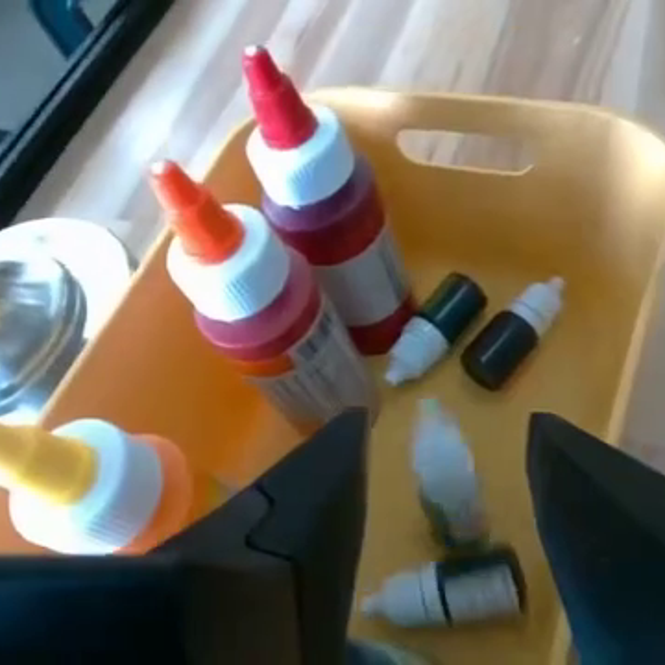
Q1. Question for the scene: gripper goes 47 mm ahead in its facing direction — is the orange tray located at (645, 176) still beyond it?
A1. yes

Q2. Quick one: is the orange tray located at (645, 176) leftward of the tool tip?
A2. no

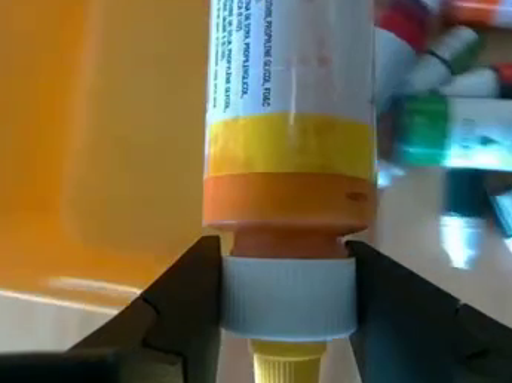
Q3. Question for the scene: gripper goes 74 mm ahead in its facing direction — is the tray located at (28, 210) still beyond it?
A3. yes

Q4. Quick one: is the tray located at (28, 210) leftward of the tool tip?
A4. yes

